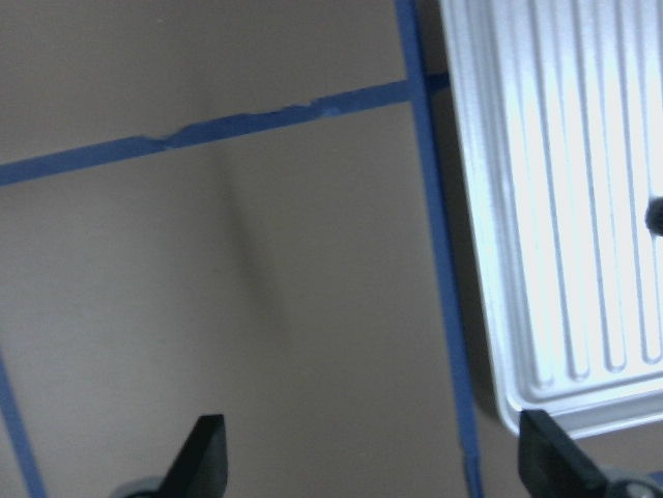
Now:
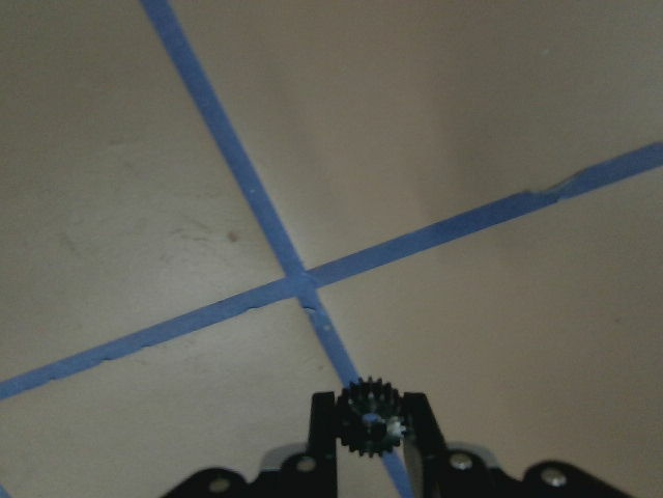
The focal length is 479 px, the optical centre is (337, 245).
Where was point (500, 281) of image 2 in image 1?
[123, 219]
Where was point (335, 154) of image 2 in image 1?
out of view
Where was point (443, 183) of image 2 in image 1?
[75, 117]
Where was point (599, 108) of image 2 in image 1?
[203, 77]
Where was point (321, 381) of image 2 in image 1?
out of view
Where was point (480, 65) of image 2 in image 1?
[108, 22]
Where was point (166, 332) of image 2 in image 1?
out of view
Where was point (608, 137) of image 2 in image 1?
[211, 103]
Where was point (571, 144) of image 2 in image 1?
[181, 103]
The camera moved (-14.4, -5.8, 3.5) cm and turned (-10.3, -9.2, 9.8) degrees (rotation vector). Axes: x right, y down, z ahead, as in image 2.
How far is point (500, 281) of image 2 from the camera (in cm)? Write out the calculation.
Same point in image 1: (123, 219)
Lens distortion: small
Corrected for the turn = (123, 219) rotated by (10.3, 9.2, -9.8) degrees = (198, 165)
Parallax in x = 198 - 500 = -302 px
Pixels from centre = 198 - 337 = -139 px
Depth = (focal length * move right - pixels from centre * move ahead) / parallax = (479 * (-14.4) - (-139) * 3.5) / (-302) = (-6897.6 - (-486.5)) / (-302) = -6411.1 / (-302) = 21.2 cm
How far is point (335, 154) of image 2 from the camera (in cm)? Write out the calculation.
Same point in image 1: out of view, so can't triangulate
Depth ≈ 19.8 cm
